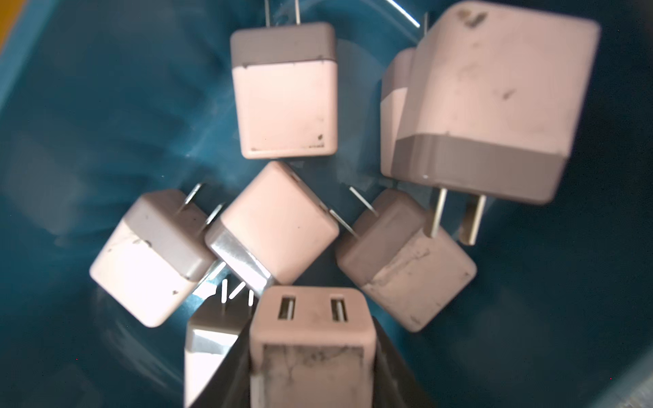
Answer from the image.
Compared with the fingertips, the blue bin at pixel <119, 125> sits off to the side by 8 centimetres to the left.
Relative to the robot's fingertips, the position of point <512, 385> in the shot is lower.
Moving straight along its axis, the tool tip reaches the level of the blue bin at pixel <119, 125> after 3 centimetres.
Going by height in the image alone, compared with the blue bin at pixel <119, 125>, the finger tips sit lower.
